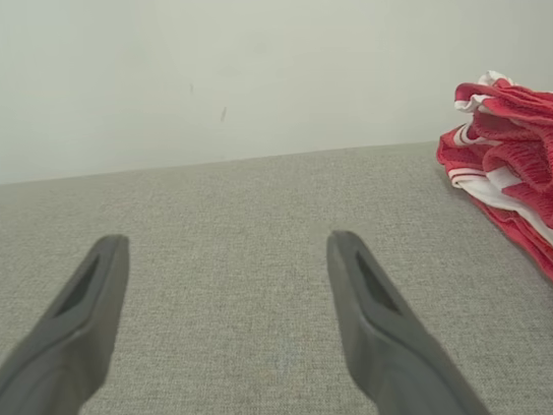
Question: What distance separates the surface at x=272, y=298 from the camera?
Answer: The surface at x=272, y=298 is at a depth of 26.9 centimeters.

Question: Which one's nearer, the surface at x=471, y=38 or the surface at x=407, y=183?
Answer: Looking at the surface at x=471, y=38 and the surface at x=407, y=183, what sits nearer the lens is the surface at x=407, y=183.

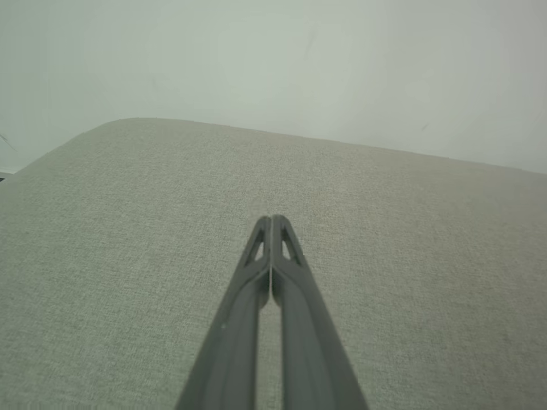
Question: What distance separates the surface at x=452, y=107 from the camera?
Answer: The surface at x=452, y=107 is at a depth of 57.4 centimeters.

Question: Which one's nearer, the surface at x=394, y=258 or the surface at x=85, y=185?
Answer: Looking at the surface at x=394, y=258 and the surface at x=85, y=185, what sits nearer the lens is the surface at x=394, y=258.

